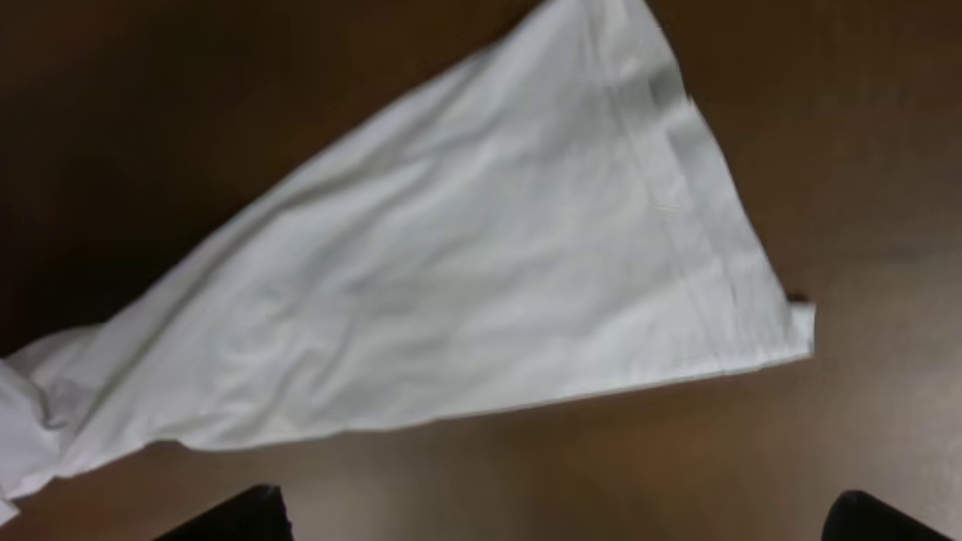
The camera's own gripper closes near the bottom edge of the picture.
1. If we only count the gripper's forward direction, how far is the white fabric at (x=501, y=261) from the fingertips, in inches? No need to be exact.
10 in.
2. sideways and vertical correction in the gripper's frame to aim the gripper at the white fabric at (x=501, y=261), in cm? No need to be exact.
3 cm to the left, 6 cm down.
